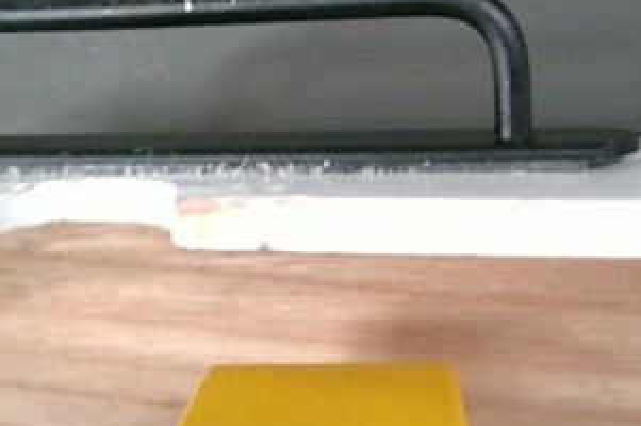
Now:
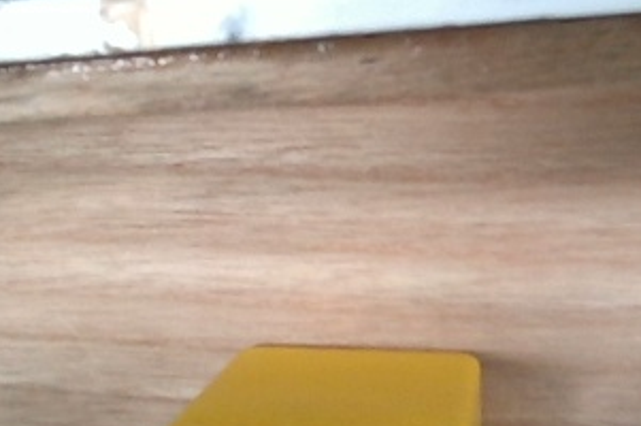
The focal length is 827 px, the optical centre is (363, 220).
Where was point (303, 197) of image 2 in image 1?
[302, 298]
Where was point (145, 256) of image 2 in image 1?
[173, 336]
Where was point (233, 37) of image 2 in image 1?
[264, 246]
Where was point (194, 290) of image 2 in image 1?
[211, 365]
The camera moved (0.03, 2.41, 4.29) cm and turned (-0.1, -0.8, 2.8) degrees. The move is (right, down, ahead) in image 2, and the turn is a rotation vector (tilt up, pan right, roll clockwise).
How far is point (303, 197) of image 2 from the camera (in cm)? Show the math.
Match in image 1: (302, 298)
Lens distortion: small
With the camera's turn undone = (302, 298) rotated by (0.1, 0.8, -2.8) degrees = (317, 299)
Shift in y = 299 - 197 = 102 px
Pixels from centre = 299 - 220 = 79 px
Depth = (focal length * move down - pixels from centre * move ahead) / shift = (827 * 2.41 - 79 * 4.29) / 102 = (1993.07 - 338.91) / 102 = 1654.16 / 102 = 16.2 cm
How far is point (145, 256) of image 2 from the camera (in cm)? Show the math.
Match in image 1: (173, 336)
Lens distortion: small
With the camera's turn undone = (173, 336) rotated by (0.1, 0.8, -2.8) degrees = (191, 343)
Shift in y = 343 - 256 = 87 px
Pixels from centre = 343 - 220 = 123 px
Depth = (focal length * move down - pixels from centre * move ahead) / shift = (827 * 2.41 - 123 * 4.29) / 87 = (1993.07 - 527.67) / 87 = 1465.4 / 87 = 16.8 cm
